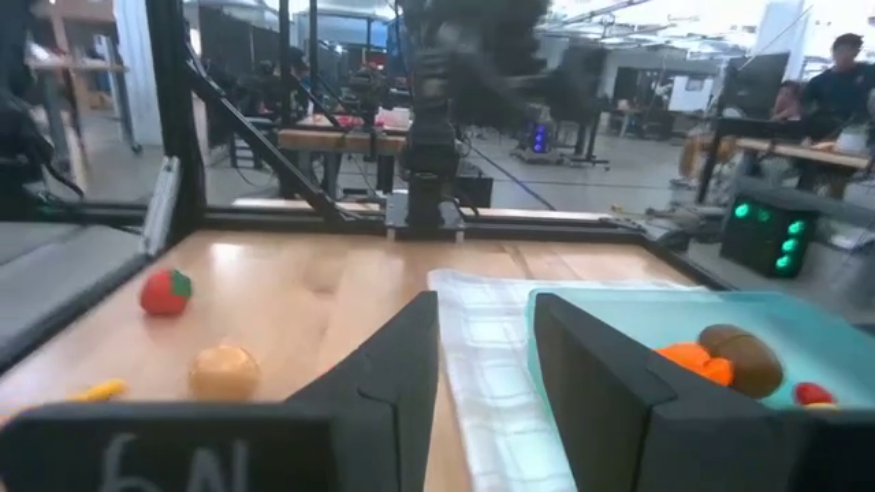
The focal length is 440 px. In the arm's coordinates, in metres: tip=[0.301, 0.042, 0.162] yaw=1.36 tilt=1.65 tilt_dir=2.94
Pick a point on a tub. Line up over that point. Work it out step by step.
Tub: pixel (807, 335)
Going straight down, the gripper lands: below the image
Offset right in the image ≈ 0.322 m
Offset up in the image ≈ 0.249 m
Image right, in the arm's axes = (cos(yaw), sin(yaw)) = (cos(1.36), sin(1.36)) = (0.209, 0.978)
Image up, in the arm's axes = (-sin(yaw), cos(yaw)) = (-0.978, 0.209)
Move = offset right × image right + offset up × image up = 0.322 × (0.209, 0.978) + 0.249 × (-0.978, 0.209) = (-0.176, 0.367) m
New position = tip + move = (0.301, 0.042) + (-0.176, 0.367) = (0.125, 0.409) m
Length of the move = √((-0.176)² + 0.367²) = 0.407 m
Already lined up (within 0.02 m)? 0.407 ≥ 0.02, so no
